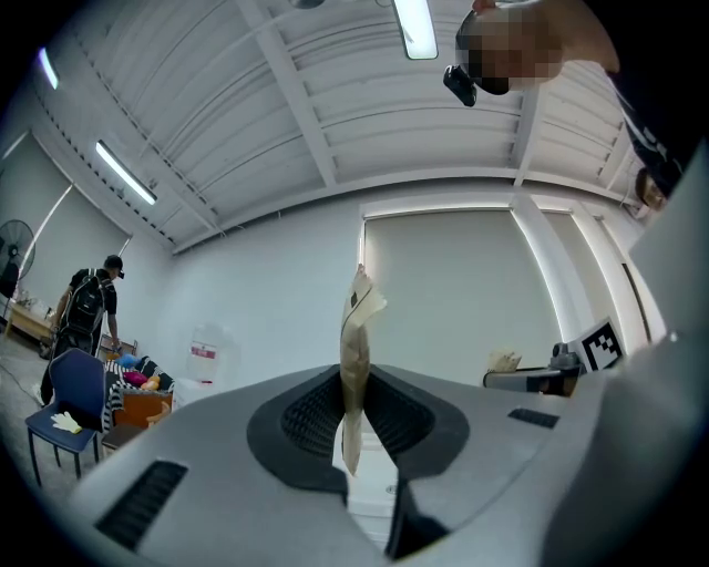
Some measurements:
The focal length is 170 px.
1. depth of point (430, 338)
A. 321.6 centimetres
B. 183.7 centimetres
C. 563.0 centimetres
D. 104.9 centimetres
D
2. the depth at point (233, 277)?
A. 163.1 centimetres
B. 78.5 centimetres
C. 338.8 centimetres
A
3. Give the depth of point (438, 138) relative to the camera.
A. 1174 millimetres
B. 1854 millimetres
A
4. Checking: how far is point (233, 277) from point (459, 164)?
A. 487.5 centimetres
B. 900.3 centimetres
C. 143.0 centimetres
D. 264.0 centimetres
D
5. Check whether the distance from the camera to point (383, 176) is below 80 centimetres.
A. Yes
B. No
B
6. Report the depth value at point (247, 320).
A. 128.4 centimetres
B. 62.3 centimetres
A
